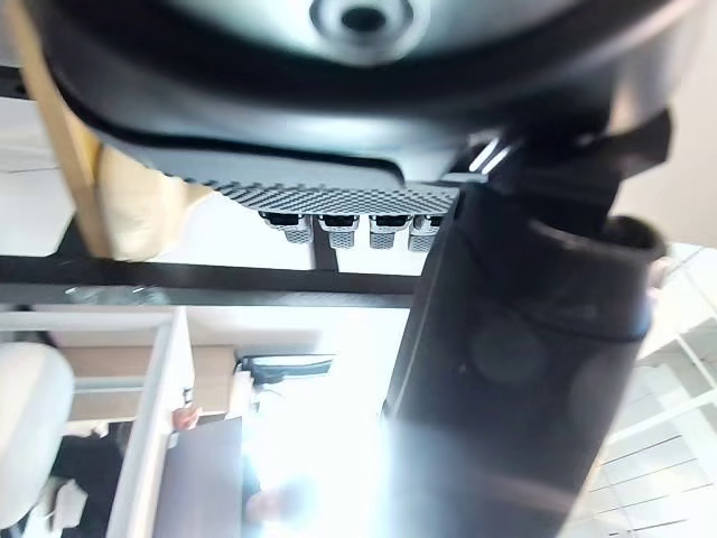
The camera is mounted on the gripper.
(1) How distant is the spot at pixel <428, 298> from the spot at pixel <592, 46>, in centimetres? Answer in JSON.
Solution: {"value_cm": 4.0}
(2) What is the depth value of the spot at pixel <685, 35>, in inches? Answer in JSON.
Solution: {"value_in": 1.5}
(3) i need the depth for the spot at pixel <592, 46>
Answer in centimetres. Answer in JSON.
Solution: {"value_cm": 3.6}
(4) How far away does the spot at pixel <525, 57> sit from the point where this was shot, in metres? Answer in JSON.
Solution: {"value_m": 0.037}
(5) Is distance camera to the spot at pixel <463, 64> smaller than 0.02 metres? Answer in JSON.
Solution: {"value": false}
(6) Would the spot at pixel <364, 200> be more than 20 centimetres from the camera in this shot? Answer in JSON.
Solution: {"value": false}
